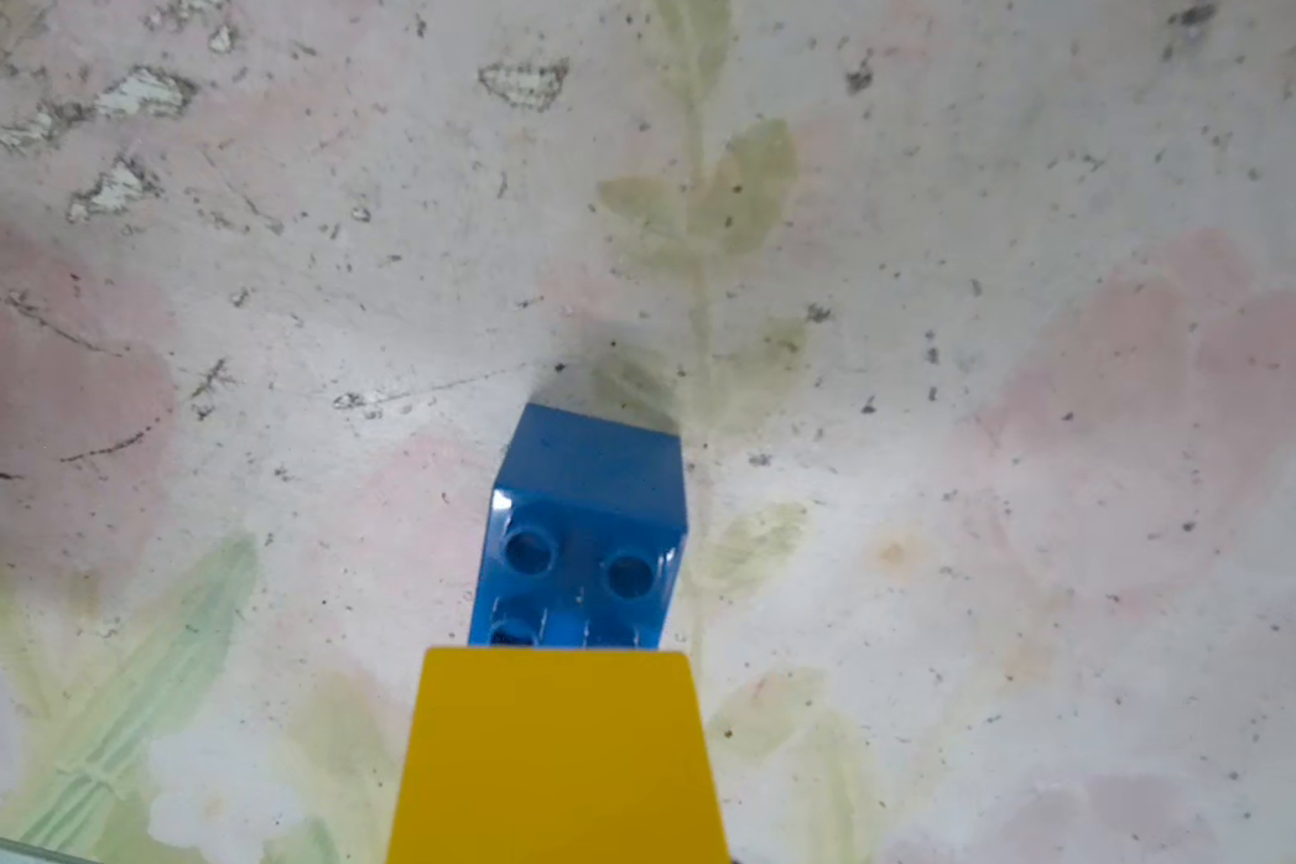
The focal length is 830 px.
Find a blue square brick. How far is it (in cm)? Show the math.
Position in the image: (582, 553)
Endpoints: (488, 522), (681, 557)
Apparent size = √((681 − 488)² + (557 − 522)²) = 196 px
Real size ≈ 3.1 cm
Depth = focal length × real size ÷ apparent size = 830 × 3.1 ÷ 196 = 13.1 cm
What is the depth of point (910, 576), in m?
0.170
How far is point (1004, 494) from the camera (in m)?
0.162
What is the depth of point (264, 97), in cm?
15.4
